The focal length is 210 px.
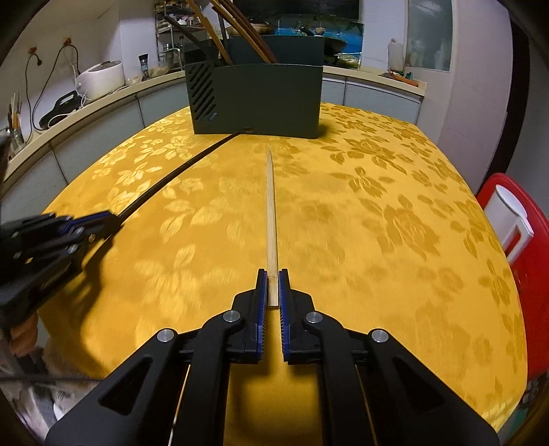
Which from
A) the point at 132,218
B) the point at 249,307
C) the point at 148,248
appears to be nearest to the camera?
the point at 249,307

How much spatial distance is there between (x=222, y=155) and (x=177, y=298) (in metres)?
0.192

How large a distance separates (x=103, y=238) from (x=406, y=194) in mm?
317

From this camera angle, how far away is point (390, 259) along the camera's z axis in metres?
0.141

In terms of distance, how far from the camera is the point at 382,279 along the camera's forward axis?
0.130m

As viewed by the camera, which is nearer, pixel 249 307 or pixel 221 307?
pixel 249 307

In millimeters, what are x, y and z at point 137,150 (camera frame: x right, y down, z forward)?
(-236, -131, 298)

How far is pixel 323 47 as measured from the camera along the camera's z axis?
221 millimetres

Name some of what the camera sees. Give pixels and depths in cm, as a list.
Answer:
- pale bamboo chopstick (270, 205): 18.3 cm

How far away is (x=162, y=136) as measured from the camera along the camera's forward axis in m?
0.334

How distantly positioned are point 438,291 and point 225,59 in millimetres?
366

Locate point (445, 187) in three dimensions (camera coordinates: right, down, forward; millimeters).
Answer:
(243, -53, 219)

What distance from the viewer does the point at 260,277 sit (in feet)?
0.366

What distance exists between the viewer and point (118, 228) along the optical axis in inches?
6.40

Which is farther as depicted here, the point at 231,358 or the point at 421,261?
the point at 421,261

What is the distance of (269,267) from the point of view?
0.139 metres

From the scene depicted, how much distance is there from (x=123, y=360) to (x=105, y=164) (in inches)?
13.10

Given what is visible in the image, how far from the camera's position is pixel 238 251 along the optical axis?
0.148 meters
